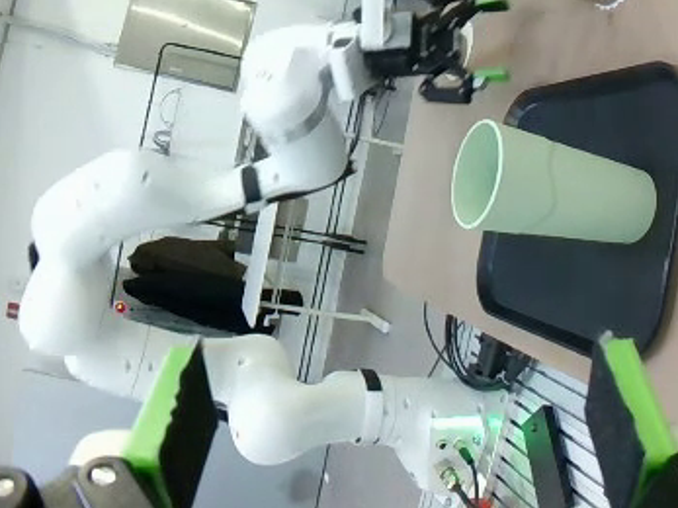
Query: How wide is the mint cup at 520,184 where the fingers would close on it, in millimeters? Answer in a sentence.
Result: The mint cup at 520,184 has a width of 72 millimeters.
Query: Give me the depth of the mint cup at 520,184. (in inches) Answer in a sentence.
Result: From the viewpoint of this photo, the mint cup at 520,184 is 20.1 inches away.
